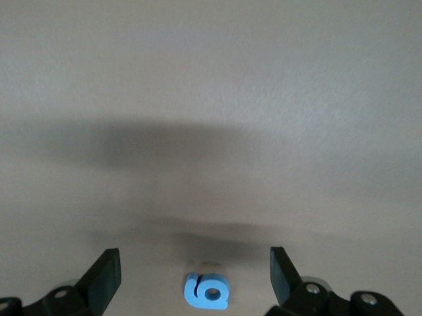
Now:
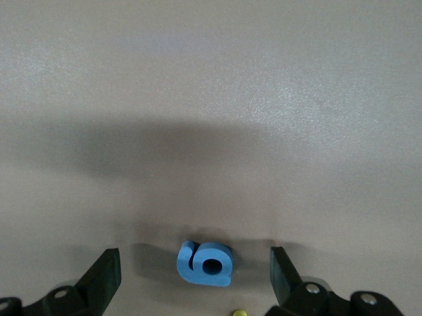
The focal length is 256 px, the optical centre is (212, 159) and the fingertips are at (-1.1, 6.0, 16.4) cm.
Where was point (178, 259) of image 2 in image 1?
[185, 288]
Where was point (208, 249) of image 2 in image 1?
[208, 280]
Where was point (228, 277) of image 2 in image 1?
[226, 301]
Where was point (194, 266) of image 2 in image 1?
[198, 294]
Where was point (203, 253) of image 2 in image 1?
[205, 284]
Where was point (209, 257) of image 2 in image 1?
[210, 286]
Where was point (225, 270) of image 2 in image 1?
[223, 296]
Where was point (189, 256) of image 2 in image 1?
[194, 286]
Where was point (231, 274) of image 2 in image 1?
[228, 299]
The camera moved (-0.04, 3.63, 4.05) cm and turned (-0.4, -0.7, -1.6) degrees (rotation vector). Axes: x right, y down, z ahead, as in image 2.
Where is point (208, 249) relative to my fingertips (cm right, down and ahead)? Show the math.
Match in image 1: (208, 280)
Lens distortion: small
Corrected for the turn = (208, 280) rotated by (0.4, 0.7, 1.6) degrees = (208, 278)
Disparity in y = 278 - 249 = 29 px
Pixels from centre = 278 - 159 = 119 px
Depth = (focal length · move down - pixels from centre · move ahead) / disparity = (256 · 3.63 - 119 · 4.05) / 29 = (929.28 - 481.95) / 29 = 447.33 / 29 = 15.4 cm
Right of the camera = (x - centre x) · depth / focal length = (208 - 212) · 15.4 / 256 = -0.2 cm
Down from the camera = (y - centre y) · depth / focal length = (249 - 159) · 15.4 / 256 = 5.4 cm
From the fingertips = (right, down, depth) - fingertips = (-0.2, 5.4, 15.4) - (-1.1, 6.0, 16.4) = (0.9, -0.6, -1.0) cm
Would the fingertips close on that exact spot? yes
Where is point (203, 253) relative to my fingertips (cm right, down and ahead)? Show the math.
Match in image 1: (205, 284)
Lens distortion: small
Corrected for the turn = (205, 284) rotated by (0.4, 0.7, 1.6) degrees = (205, 282)
Disparity in y = 282 - 253 = 29 px
Pixels from centre = 282 - 159 = 123 px
Depth = (focal length · move down - pixels from centre · move ahead) / disparity = (256 · 3.63 - 123 · 4.05) / 29 = (929.28 - 498.15) / 29 = 431.13 / 29 = 14.9 cm
Right of the camera = (x - centre x) · depth / focal length = (203 - 212) · 14.9 / 256 = -0.5 cm
Down from the camera = (y - centre y) · depth / focal length = (253 - 159) · 14.9 / 256 = 5.5 cm
From the fingertips = (right, down, depth) - fingertips = (-0.5, 5.5, 14.9) - (-1.1, 6.0, 16.4) = (0.6, -0.5, -1.5) cm
Would the fingertips close on that exact spot? yes
